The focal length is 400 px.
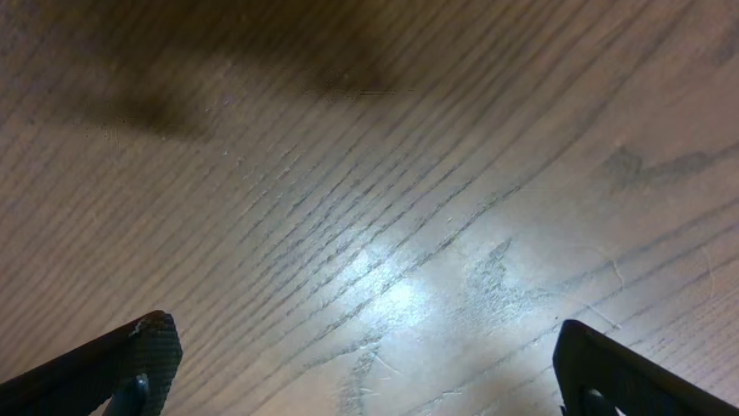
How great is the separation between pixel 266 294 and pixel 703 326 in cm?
20.6

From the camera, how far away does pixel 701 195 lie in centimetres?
16.5

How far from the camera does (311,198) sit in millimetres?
152

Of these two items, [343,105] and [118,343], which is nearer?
[118,343]

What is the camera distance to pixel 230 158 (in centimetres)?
14.4

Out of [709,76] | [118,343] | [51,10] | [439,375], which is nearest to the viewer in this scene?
[118,343]

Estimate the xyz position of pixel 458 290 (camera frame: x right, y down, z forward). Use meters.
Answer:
(0.039, 0.036, 0.173)

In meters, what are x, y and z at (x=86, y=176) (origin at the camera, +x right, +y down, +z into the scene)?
(-0.104, -0.011, 0.142)

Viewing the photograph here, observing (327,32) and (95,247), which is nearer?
(327,32)

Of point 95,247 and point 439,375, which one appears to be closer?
point 95,247

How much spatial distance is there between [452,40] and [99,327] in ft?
0.603

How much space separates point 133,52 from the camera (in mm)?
129

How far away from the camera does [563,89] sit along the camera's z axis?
0.145 m

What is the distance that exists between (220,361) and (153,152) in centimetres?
9.7

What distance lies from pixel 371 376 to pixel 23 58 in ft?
0.600

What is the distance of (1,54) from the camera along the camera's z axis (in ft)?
0.412

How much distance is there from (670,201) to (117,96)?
21.8cm

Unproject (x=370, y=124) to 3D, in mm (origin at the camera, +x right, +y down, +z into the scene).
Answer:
(0, -30, 144)

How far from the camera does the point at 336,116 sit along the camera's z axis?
0.465 ft

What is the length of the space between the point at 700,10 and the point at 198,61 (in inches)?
6.87

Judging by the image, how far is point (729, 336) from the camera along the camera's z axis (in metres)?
0.195

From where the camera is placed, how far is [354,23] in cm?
13.1

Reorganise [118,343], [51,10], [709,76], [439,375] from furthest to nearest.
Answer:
[439,375]
[709,76]
[51,10]
[118,343]
